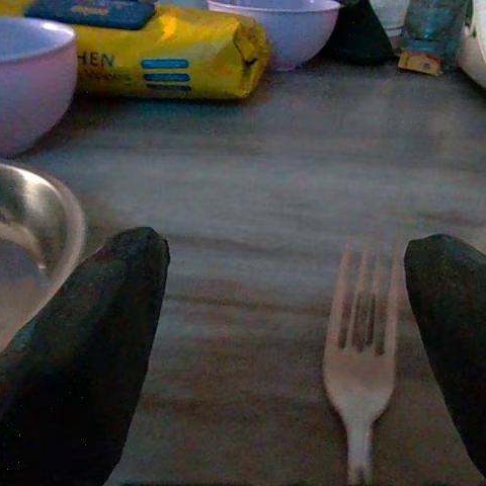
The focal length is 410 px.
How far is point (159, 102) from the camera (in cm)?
33.8
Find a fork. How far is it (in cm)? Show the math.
Location: (359, 343)
Opposite edges: (323, 361), (396, 364)
Size in pixels = √((396 − 323)² + (364 − 361)²) = 73 px
Real size ≈ 2.3 cm
Depth = focal length × real size / size in pixels = 410 × 2.3 / 73 = 12.9 cm
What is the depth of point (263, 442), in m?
0.110
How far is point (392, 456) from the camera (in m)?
0.107
